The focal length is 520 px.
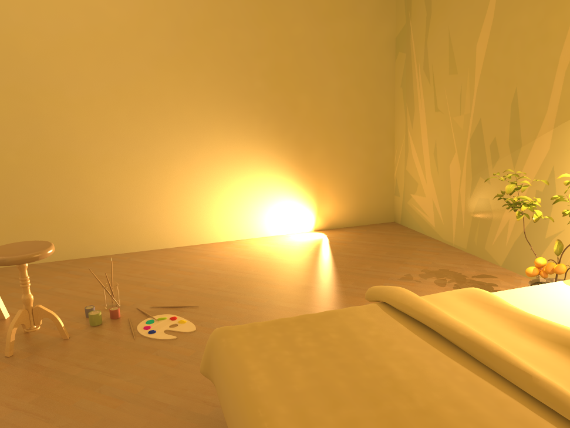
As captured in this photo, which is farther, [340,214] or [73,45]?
[340,214]

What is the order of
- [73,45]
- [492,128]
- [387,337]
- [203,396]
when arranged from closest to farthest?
[387,337], [203,396], [492,128], [73,45]

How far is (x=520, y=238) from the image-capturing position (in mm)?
3655

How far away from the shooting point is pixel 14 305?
3500 millimetres

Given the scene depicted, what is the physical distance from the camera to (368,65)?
4.97m

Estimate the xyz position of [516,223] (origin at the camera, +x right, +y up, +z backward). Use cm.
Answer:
(163, -7, -367)

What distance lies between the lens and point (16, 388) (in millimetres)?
2444

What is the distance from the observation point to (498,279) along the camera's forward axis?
3625 millimetres

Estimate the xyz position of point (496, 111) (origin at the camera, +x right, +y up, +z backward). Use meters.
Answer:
(1.52, 0.73, -3.76)

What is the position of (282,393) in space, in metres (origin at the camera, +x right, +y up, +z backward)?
(-0.01, -0.54, -1.55)

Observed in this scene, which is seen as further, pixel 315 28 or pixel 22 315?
pixel 315 28

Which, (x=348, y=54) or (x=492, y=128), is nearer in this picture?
(x=492, y=128)

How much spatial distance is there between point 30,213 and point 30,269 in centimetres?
47

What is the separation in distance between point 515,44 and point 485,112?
1.72 feet

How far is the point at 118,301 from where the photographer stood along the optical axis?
133 inches

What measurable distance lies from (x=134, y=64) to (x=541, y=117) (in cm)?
313

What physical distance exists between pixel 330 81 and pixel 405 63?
2.36ft

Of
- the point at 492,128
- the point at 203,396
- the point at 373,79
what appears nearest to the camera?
the point at 203,396

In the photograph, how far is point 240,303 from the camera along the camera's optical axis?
337cm

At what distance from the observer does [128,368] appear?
8.48 feet

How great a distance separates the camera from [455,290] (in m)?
2.29

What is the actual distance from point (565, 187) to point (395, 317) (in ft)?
6.10

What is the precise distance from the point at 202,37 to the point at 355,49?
56.5 inches
